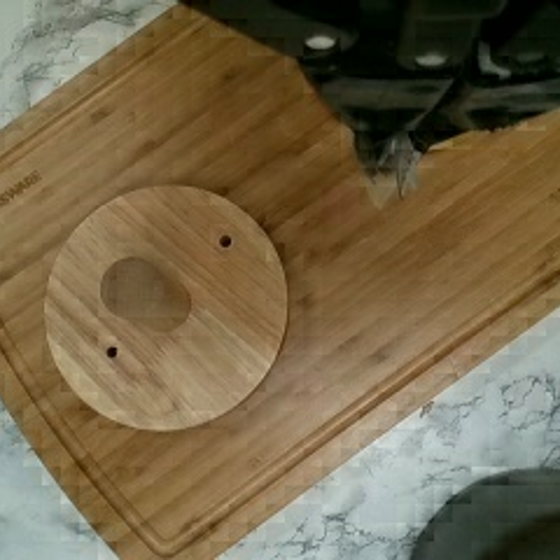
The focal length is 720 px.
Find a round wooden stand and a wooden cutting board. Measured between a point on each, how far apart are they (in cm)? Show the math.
Round wooden stand: at (164, 309), depth ≈ 36.0 cm
Wooden cutting board: at (484, 269), depth ≈ 42.1 cm
Offset in the image plane ≈ 17.9 cm
Depth offset = 42.1 − 36.0 = 6.1 cm
Total distance = √(offset in the image plane² + depth offset²) = √(17.9² + 6.1²) = 18.9 cm
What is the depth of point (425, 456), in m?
0.422
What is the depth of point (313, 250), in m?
0.433
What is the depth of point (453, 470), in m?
0.419
